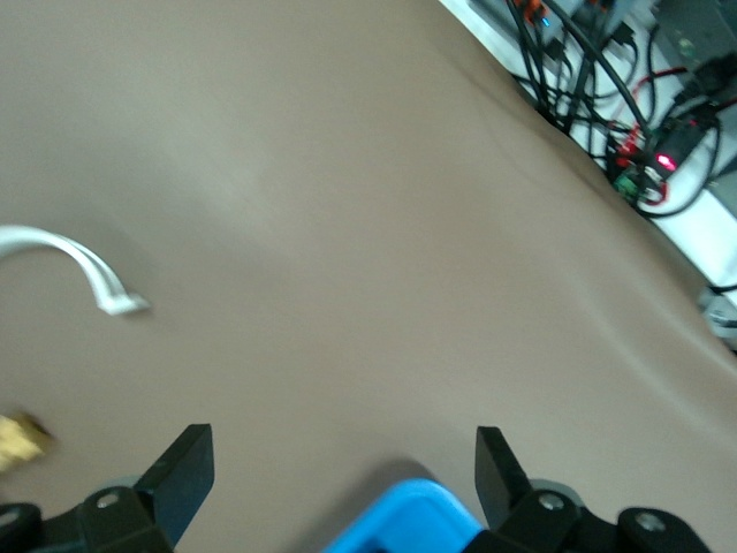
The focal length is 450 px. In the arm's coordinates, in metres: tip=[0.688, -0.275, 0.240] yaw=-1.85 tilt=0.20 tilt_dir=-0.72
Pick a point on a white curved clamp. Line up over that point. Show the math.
White curved clamp: pixel (113, 300)
Spot straight below the gripper: (338, 375)
Offset right in the picture: about -0.191 m
Offset up in the picture: about 0.070 m
Picture right, in the arm's axes = (cos(yaw), sin(yaw)) = (cos(-1.85), sin(-1.85)) = (-0.276, -0.961)
Picture up, in the arm's axes = (-sin(yaw), cos(yaw)) = (0.961, -0.276)
Move = offset right * picture right + offset up * picture up = -0.191 * (-0.276, -0.961) + 0.070 * (0.961, -0.276) = (0.120, 0.164) m
Target = tip + move = (0.688, -0.275) + (0.120, 0.164) = (0.808, -0.111) m
Length of the move = sqrt(0.120^2 + 0.164^2) = 0.203 m
Lined up before the move (within 0.02 m)? 0.203 >= 0.02, so no
